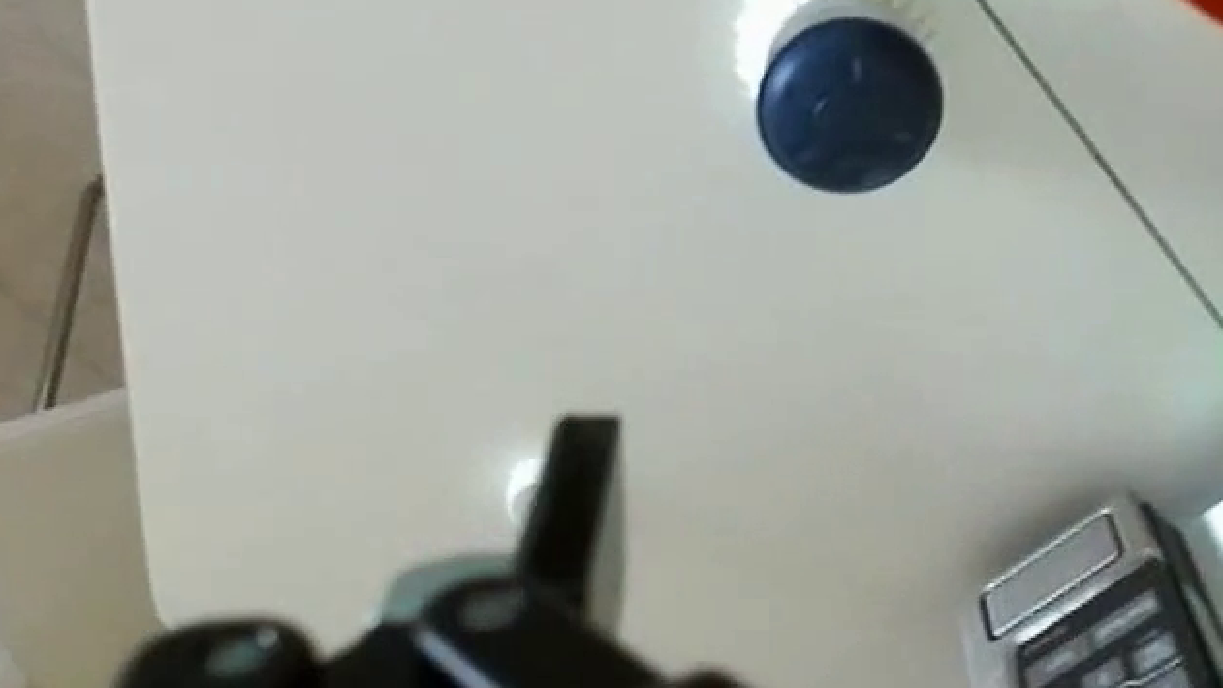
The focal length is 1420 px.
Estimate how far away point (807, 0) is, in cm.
48.4
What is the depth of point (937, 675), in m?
0.65
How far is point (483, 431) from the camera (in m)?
0.58
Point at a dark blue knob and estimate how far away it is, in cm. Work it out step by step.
Pixel: (855, 88)
Edge pixels: (756, 105), (942, 105)
Apparent size = 942 − 756 = 186 px
True size ≈ 5.8 cm
Depth = focal length × true size ÷ apparent size = 1420 × 5.8 ÷ 186 = 44.3 cm
